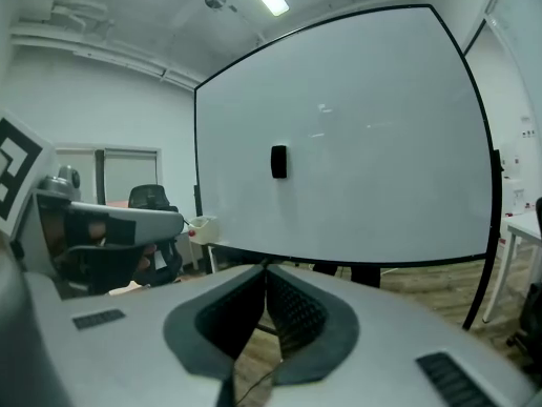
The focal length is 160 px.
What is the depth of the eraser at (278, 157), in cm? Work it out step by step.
Physical span ≈ 10.8 cm
Opposite edges: (278, 145), (278, 178)
Span in pixels = 178 - 145 = 33 px
Distance = focal length · physical span / span in pixels = 160 · 10.8 / 33 = 52.4 cm
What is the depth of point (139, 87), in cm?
168.5
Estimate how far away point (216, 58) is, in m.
2.38
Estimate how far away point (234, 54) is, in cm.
234.8
